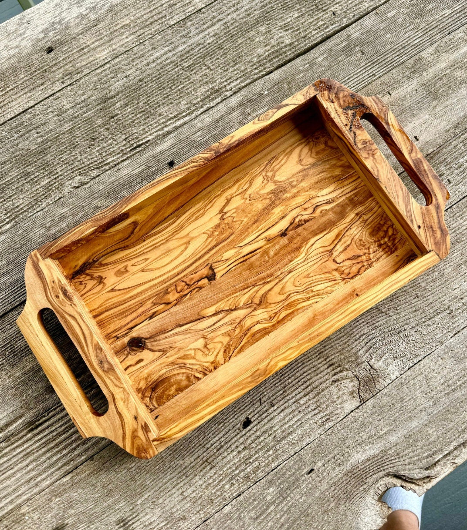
pixel (167, 155) range from camera:
62 cm.
depth of the wooden serving tray at (231, 266):
58 cm.
camera depth of pixel (435, 377):
60 cm.
depth of pixel (435, 199):
55 cm.
sensor-to-pixel (160, 276) distance:
58 cm.
